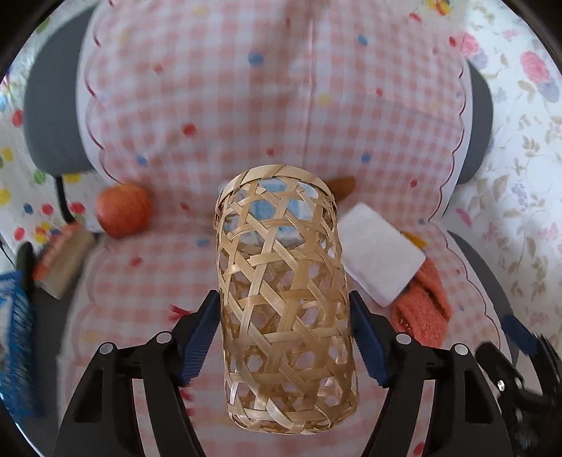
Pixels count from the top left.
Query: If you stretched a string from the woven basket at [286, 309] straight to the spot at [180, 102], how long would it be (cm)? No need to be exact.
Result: Estimated: 22 cm.
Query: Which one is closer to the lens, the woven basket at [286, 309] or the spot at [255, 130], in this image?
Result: The woven basket at [286, 309].
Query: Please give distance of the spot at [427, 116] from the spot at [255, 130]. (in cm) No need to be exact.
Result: It's about 25 cm.
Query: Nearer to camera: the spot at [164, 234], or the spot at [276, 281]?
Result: The spot at [276, 281], by the look of it.
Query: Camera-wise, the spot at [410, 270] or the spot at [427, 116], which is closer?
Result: The spot at [410, 270], I think.
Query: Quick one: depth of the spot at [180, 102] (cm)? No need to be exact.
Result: About 17 cm.
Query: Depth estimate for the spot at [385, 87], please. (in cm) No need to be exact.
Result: 20 cm from the camera.
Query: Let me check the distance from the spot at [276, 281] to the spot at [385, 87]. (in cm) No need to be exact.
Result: Close to 27 cm.
